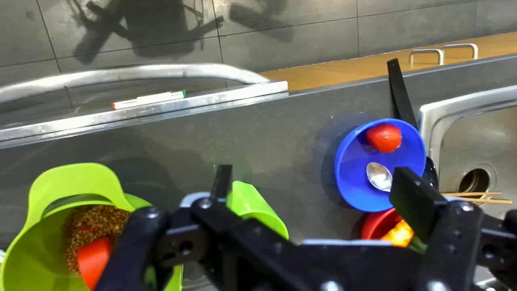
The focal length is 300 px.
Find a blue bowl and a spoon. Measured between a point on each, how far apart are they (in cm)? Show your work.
Blue bowl: pixel (356, 154), depth ~ 45.0 cm
Spoon: pixel (377, 173), depth ~ 45.7 cm
Gap across the image ~ 4.6 cm
Depth gap = 45.7 - 45.0 = 0.7 cm
Total distance = sqrt(gap across the image**2 + depth gap**2) = sqrt(4.6**2 + 0.7**2) = 4.7 cm
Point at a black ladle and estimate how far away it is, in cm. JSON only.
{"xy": [397, 85], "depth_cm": 43.6}
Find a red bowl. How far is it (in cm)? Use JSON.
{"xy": [381, 221], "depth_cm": 46.6}
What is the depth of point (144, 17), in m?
1.106
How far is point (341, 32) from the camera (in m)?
1.316
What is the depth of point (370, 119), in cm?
44.4
